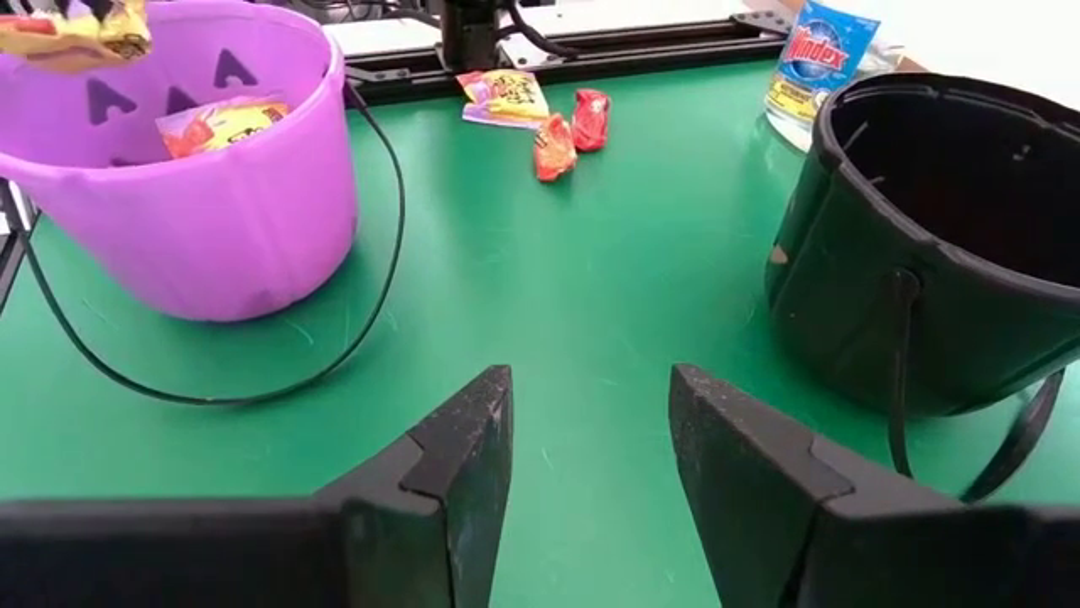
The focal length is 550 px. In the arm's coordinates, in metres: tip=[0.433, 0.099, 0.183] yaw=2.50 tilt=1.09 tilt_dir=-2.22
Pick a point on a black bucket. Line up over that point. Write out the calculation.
Black bucket: pixel (925, 254)
Spot straight below the gripper: below the picture
Error right in the picture ≈ 0.150 m
Error up in the picture ≈ 0.106 m
Picture right, in the arm's axes = (cos(yaw), sin(yaw)) = (cos(2.50), sin(2.50)) = (-0.801, 0.598)
Picture up, in the arm's axes = (-sin(yaw), cos(yaw)) = (-0.598, -0.801)
Move = error right * picture right + error up * picture up = 0.150 * (-0.801, 0.598) + 0.106 * (-0.598, -0.801) = (-0.184, 0.005) m
New position = tip + move = (0.433, 0.099) + (-0.184, 0.005) = (0.249, 0.104) m
Length of the move = sqrt((-0.184)^2 + 0.005^2) = 0.184 m
Lined up before moving (within 0.02 m)? 0.184 >= 0.02, so no
